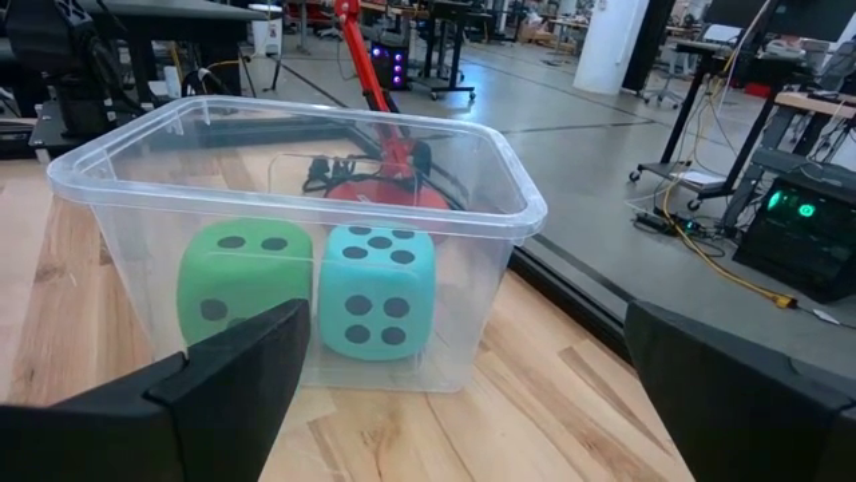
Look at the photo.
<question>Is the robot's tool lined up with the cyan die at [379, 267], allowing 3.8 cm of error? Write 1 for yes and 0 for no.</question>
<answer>0</answer>
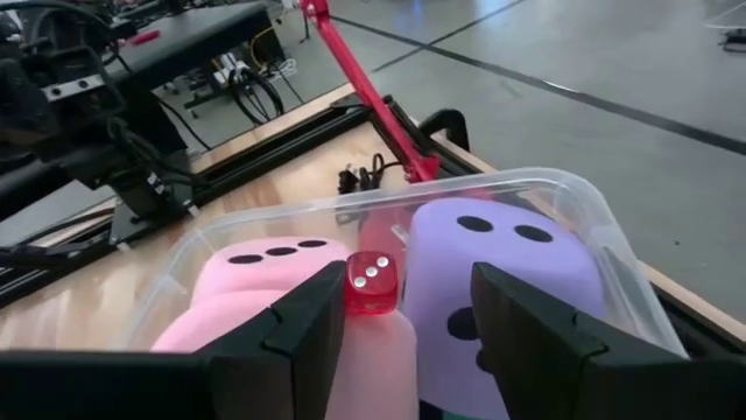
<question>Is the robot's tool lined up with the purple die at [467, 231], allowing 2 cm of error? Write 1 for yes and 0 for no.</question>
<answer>0</answer>
